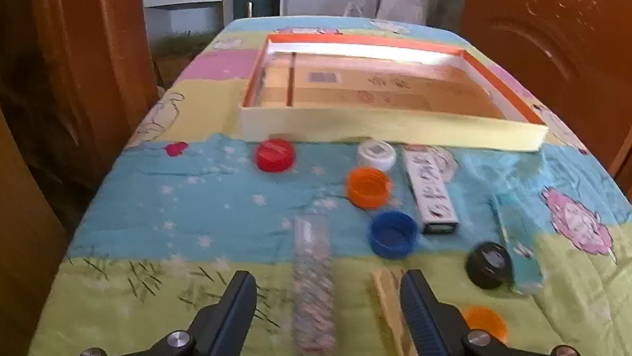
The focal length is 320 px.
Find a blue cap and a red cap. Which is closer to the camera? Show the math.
Blue cap: at (392, 234), depth ≈ 19.2 cm
Red cap: at (274, 155), depth ≈ 23.0 cm
Compare the depths: 19.2 < 23.0
Closer: blue cap
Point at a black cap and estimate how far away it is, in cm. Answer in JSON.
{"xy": [488, 264], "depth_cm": 16.6}
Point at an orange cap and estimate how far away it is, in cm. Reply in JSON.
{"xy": [368, 186], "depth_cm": 21.6}
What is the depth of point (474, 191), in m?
0.229
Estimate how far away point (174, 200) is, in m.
0.201
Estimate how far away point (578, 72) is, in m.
0.519
